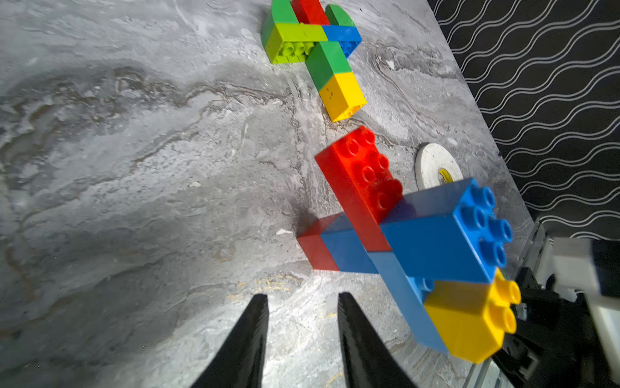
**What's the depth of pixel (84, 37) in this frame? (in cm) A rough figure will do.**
Roughly 16 centimetres.

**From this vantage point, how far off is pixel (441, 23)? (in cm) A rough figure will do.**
Roughly 58 centimetres.

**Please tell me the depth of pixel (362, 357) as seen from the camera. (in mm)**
Roughly 61 millimetres.

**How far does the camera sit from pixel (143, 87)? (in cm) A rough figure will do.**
Roughly 17 centimetres.

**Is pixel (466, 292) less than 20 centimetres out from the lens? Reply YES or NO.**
YES.

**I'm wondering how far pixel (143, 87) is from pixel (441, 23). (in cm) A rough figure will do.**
Roughly 72 centimetres.

